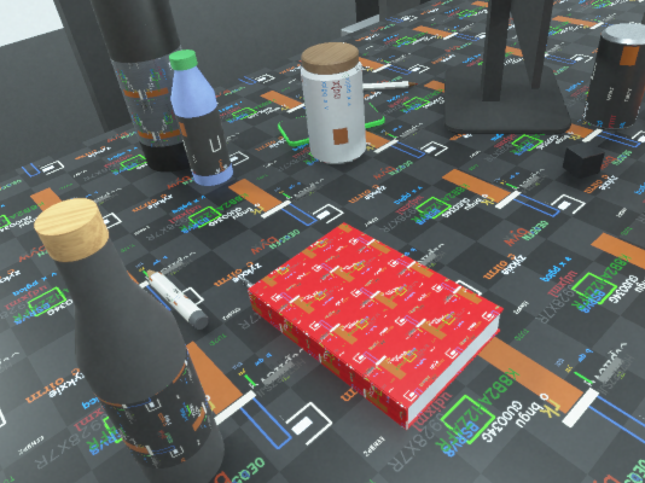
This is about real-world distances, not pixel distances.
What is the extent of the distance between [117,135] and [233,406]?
556 mm

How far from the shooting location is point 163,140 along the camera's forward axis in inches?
28.01

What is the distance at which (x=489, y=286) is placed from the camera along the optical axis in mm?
519

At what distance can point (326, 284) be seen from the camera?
50.3 cm

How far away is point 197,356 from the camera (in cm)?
48.9

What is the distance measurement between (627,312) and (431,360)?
196mm

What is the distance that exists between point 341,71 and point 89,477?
0.481 metres

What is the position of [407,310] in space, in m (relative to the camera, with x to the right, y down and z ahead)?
(0.074, 0.060, 0.468)

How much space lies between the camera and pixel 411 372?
420 millimetres

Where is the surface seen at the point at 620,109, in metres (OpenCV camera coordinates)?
(0.386, -0.172, 0.692)

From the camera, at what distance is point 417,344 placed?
439 millimetres

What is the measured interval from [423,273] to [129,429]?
11.13 inches

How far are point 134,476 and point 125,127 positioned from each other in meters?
0.606

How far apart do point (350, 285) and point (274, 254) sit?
12.1cm

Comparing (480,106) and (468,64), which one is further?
(468,64)

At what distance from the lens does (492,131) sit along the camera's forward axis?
733 millimetres

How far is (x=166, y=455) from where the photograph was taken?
358 millimetres

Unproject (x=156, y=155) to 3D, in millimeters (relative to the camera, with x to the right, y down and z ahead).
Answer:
(-224, -117, 728)

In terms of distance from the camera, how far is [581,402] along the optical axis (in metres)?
0.417
